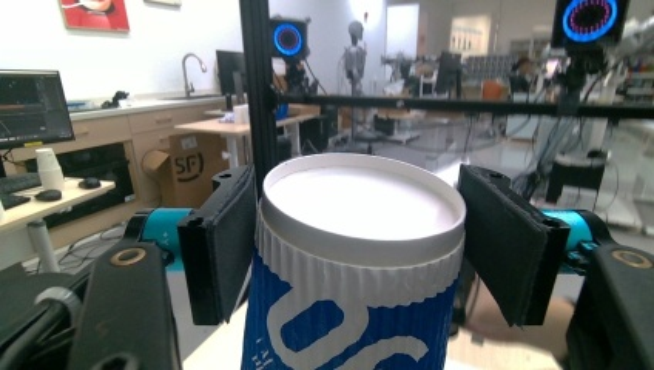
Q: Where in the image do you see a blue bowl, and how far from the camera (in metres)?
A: No blue bowl visible
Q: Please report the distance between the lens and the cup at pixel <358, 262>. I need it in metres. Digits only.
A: 0.073
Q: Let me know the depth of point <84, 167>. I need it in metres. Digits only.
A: 2.273
